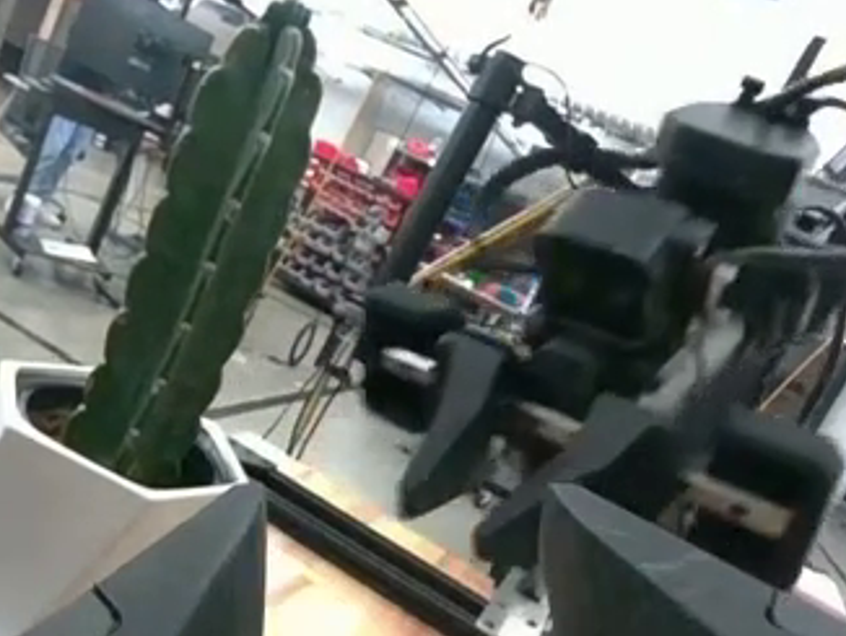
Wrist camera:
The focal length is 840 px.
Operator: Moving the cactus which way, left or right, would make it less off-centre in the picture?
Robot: right
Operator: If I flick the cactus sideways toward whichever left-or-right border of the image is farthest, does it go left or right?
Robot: right
